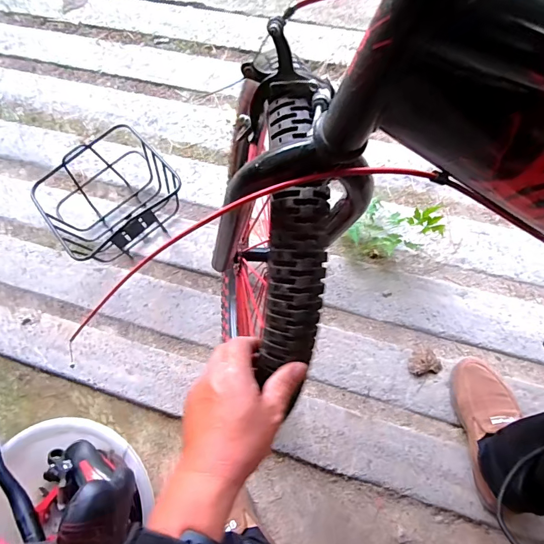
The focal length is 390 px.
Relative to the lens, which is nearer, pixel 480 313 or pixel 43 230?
pixel 480 313

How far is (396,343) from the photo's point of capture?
2.459 feet

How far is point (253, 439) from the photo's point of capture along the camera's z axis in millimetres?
305

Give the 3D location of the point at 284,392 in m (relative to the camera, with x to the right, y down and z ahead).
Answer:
(0.012, 0.111, 0.341)

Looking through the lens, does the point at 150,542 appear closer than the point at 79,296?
Yes

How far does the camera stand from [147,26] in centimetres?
108.4

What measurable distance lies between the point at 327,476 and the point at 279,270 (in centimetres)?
53.0

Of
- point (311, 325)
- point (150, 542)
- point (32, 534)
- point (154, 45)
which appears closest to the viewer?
point (150, 542)

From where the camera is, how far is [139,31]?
3.549 ft

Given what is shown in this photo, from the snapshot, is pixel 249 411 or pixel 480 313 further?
pixel 480 313

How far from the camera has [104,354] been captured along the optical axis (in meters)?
0.803

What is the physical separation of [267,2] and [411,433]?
1104 millimetres

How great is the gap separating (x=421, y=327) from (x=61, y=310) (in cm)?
76.4

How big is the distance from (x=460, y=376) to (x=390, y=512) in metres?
0.277

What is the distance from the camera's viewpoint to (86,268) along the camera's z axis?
0.873 m

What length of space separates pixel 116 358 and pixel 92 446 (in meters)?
0.176

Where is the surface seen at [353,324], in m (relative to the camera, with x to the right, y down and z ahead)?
(0.167, 0.111, 0.781)

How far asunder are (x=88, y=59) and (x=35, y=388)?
833 millimetres

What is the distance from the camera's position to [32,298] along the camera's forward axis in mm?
855

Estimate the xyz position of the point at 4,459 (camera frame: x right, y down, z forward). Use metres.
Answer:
(-0.481, 0.339, 0.657)

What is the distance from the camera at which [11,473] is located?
2.176 feet

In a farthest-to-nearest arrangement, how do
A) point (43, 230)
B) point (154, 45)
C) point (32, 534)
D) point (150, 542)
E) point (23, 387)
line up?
point (154, 45) → point (43, 230) → point (23, 387) → point (32, 534) → point (150, 542)

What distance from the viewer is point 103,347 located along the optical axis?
0.808 meters
